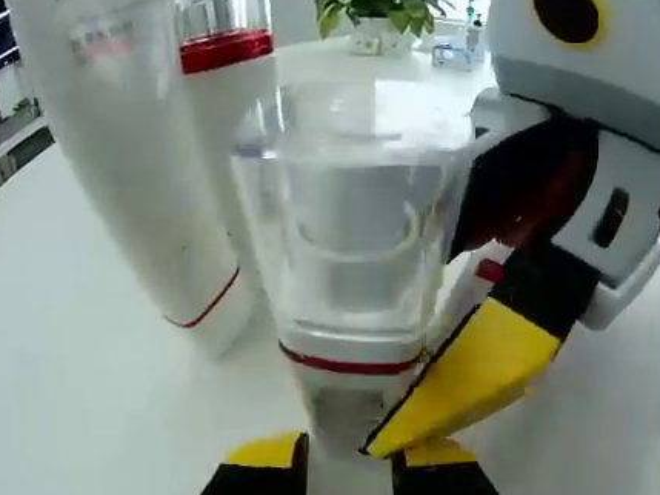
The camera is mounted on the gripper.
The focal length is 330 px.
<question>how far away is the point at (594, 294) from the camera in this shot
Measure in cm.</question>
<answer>5.9 centimeters, roughly.</answer>
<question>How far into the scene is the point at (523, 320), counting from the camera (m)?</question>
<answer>Close to 0.063 meters.</answer>
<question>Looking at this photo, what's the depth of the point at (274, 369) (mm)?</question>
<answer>Approximately 146 millimeters.</answer>
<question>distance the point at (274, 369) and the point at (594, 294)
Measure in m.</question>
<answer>They're about 0.135 meters apart.</answer>
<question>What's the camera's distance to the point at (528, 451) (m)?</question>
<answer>Depth: 0.103 meters.</answer>
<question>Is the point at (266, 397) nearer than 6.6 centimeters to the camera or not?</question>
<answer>no</answer>
